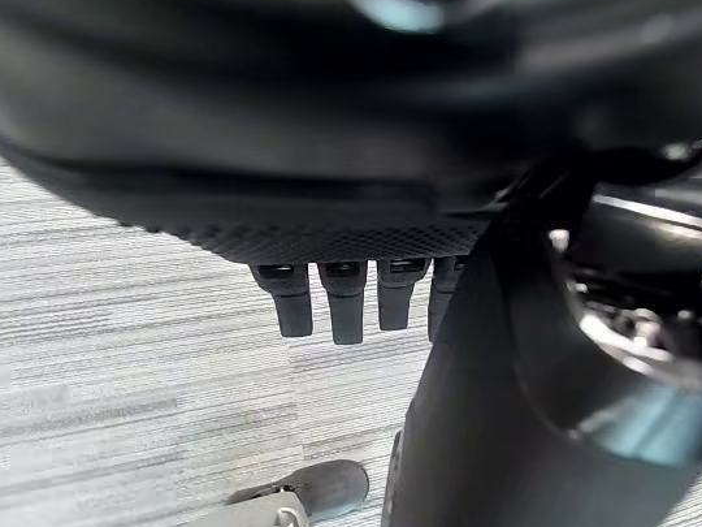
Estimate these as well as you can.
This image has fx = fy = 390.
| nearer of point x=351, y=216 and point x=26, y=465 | Point x=351, y=216. |
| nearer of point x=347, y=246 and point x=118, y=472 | Point x=347, y=246. |
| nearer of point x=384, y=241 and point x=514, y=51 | Point x=514, y=51. |
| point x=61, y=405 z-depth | 49.6cm. |
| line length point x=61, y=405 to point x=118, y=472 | 11.3cm. |
